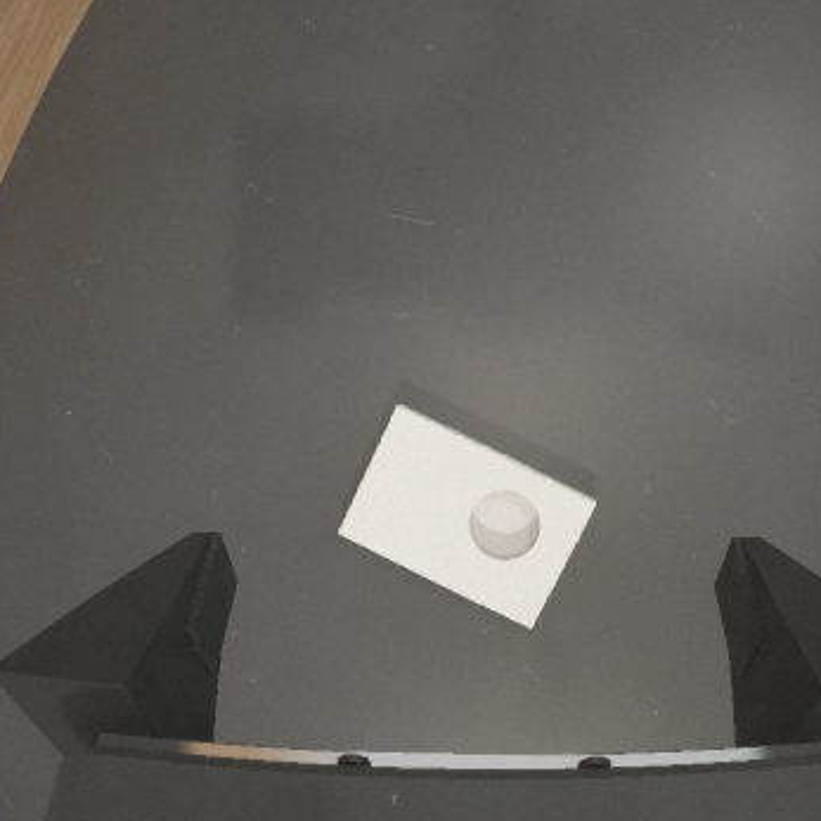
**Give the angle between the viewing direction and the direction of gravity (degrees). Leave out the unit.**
9

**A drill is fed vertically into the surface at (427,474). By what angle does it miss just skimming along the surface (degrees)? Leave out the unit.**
90

